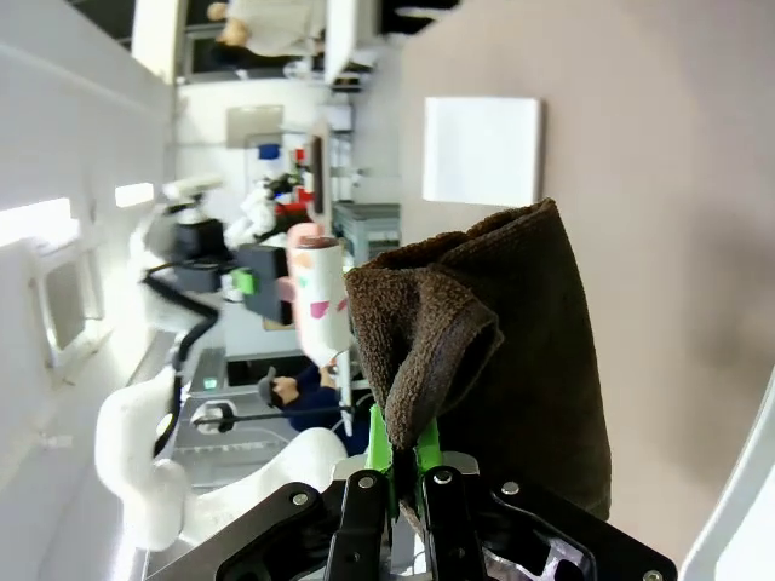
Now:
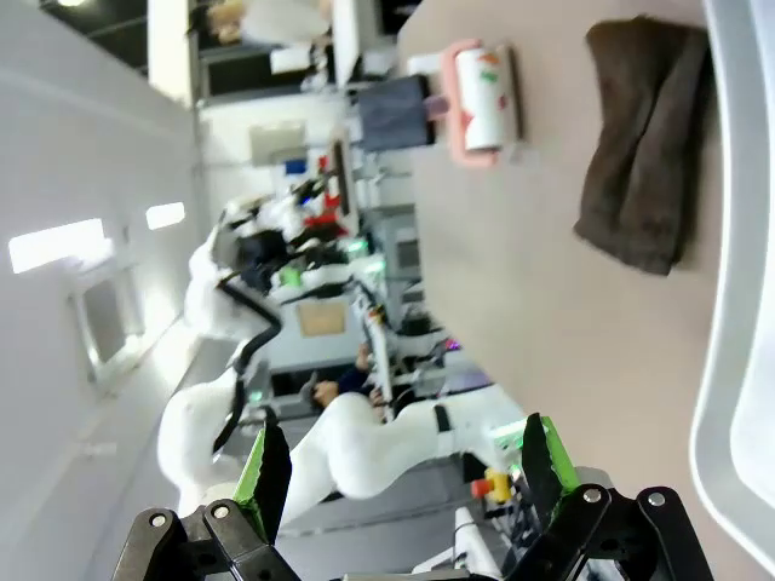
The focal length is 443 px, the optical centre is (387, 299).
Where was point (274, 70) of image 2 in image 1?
[259, 53]
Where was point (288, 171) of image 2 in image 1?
[261, 156]
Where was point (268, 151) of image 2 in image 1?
[243, 134]
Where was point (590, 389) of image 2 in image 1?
hidden
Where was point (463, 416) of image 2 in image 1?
hidden
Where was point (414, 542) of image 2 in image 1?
hidden
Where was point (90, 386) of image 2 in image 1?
[46, 373]
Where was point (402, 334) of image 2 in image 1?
hidden
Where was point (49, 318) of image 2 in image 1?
[10, 301]
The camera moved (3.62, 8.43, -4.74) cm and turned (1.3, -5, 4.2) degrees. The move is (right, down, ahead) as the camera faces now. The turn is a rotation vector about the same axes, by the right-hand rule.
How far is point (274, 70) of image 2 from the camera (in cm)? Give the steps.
In image 1: (259, 53)
Lens distortion: too large to triangulate
Estimated depth ≈ 486.5 cm
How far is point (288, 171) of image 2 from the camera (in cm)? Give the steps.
In image 1: (261, 156)
Lens distortion: too large to triangulate
Estimated depth ≈ 533.8 cm
